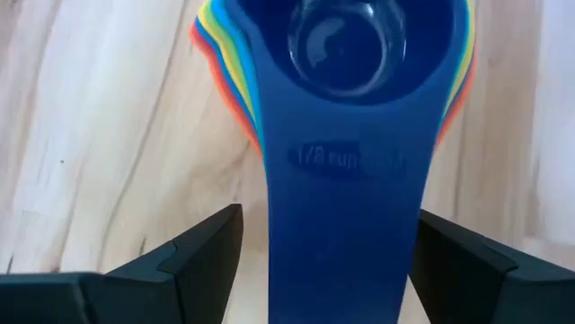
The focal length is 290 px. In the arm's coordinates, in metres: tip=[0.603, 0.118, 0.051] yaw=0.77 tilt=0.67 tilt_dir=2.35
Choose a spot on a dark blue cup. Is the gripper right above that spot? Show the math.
Dark blue cup: at (337, 54)
Going straight down, the gripper lands at: (316, 216)
Offset right in the image ≈ 0.003 m
Offset up in the image ≈ 0.038 m
Image right, in the arm's axes = (cos(yaw), sin(yaw)) = (cos(0.77), sin(0.77)) = (0.718, 0.696)
Image up, in the arm's axes = (-sin(yaw), cos(yaw)) = (-0.696, 0.718)
Move = offset right × image right + offset up × image up = 0.003 × (0.718, 0.696) + 0.038 × (-0.696, 0.718) = (-0.024, 0.029) m
Goal = tip + move = (0.603, 0.118) + (-0.024, 0.029) = (0.579, 0.147) m
Length of the move = √((-0.024)² + 0.029²) = 0.038 m
Lined up (within 0.02 m)? 0.038 ≥ 0.02, so no
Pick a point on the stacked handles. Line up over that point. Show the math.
Stacked handles: at (337, 224)
Going straight down, the gripper lands at: (316, 216)
Offset right in the image ≈ 0.003 m
Offset up in the image ≈ -0.007 m
Image right, in the arm's axes = (cos(yaw), sin(yaw)) = (cos(0.77), sin(0.77)) = (0.718, 0.696)
Image up, in the arm's axes = (-sin(yaw), cos(yaw)) = (-0.696, 0.718)
Move = offset right × image right + offset up × image up = 0.003 × (0.718, 0.696) + (-0.007) × (-0.696, 0.718) = (0.007, -0.003) m
Goal = tip + move = (0.603, 0.118) + (0.007, -0.003) = (0.610, 0.115) m
Length of the move = √(0.007² + (-0.003)²) = 0.008 m
Already lined up (within 0.02 m)? 0.008 < 0.02, so yes
